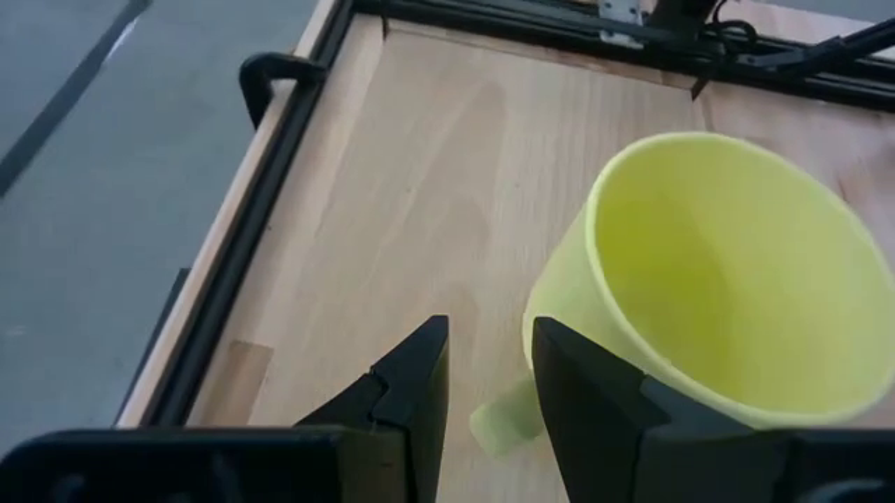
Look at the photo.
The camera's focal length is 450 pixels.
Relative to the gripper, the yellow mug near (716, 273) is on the right.
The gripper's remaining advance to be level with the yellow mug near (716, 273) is 40 mm.
